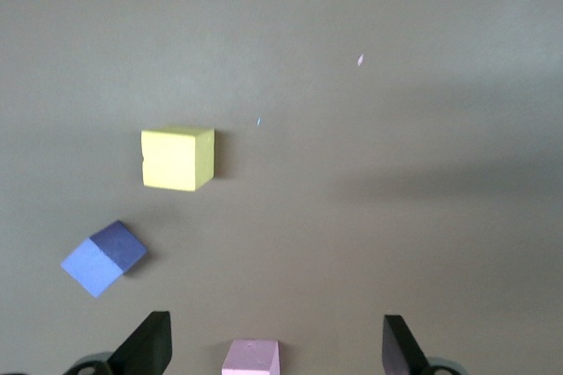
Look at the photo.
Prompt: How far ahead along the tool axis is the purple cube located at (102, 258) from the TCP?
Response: 264 millimeters

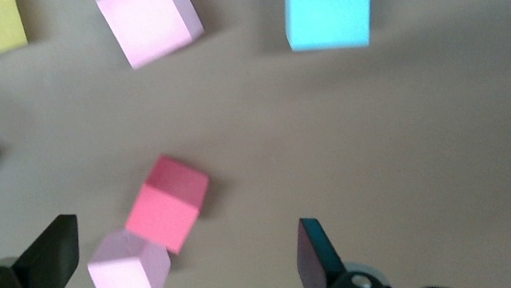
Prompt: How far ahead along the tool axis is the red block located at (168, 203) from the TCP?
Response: 191 millimeters

